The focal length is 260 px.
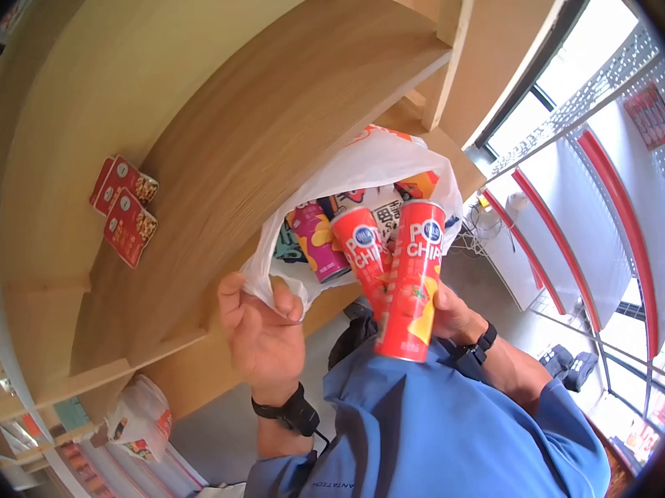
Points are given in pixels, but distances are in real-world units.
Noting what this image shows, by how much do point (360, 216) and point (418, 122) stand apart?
40.9cm

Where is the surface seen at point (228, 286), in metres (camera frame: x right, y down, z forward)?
(-0.103, 0.038, 0.239)

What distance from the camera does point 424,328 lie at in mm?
278

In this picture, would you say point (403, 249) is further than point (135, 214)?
No

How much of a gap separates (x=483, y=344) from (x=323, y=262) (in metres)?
0.296

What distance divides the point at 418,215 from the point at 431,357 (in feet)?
0.762

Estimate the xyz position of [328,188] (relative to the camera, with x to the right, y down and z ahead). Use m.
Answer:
(-0.005, -0.083, 0.346)

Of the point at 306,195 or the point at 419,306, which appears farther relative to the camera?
the point at 306,195

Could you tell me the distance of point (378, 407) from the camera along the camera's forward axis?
32.5 centimetres

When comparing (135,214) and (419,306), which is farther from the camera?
(135,214)

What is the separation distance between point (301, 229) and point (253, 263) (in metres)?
0.180

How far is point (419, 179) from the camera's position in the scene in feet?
1.447

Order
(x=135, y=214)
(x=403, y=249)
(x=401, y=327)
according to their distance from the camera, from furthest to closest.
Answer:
1. (x=135, y=214)
2. (x=403, y=249)
3. (x=401, y=327)

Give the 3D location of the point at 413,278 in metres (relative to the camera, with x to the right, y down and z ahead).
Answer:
(0.097, 0.035, 0.295)

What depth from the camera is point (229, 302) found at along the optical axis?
25.1cm

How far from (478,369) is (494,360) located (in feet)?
0.098

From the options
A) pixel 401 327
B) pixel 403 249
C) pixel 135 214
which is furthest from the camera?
pixel 135 214

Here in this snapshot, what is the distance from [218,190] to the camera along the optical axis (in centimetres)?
35.4

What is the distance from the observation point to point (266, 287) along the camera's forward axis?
0.242 m

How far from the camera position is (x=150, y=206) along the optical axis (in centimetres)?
39.3

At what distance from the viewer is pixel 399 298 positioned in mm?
291

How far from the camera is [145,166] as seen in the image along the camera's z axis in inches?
15.55

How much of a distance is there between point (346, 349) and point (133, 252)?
51.4cm
